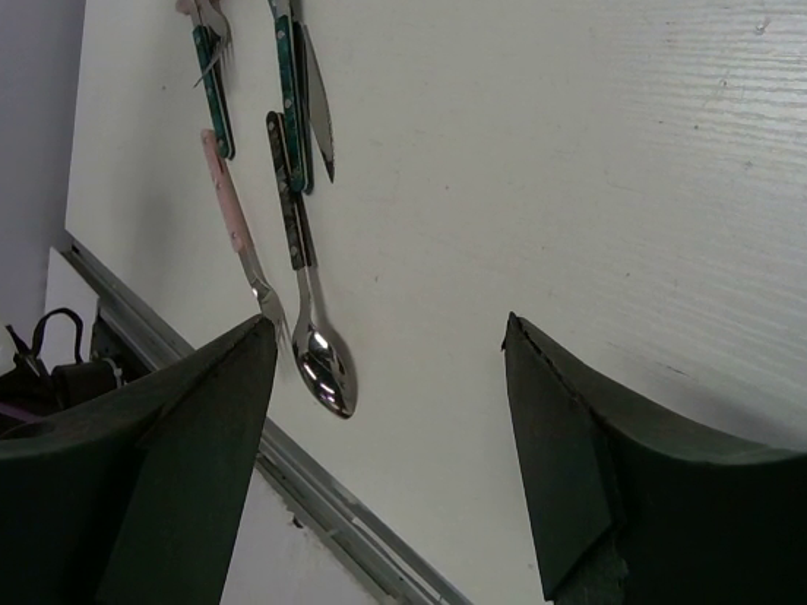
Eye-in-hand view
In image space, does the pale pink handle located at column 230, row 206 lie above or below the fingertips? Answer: above
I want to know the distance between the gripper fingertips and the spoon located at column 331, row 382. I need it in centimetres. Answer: ~21.7 centimeters
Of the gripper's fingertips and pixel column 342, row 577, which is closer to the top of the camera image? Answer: the gripper's fingertips
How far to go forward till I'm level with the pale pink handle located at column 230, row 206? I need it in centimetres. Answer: ~22.5 centimeters
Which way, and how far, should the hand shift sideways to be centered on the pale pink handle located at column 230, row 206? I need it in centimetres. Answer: 13.5 centimeters left
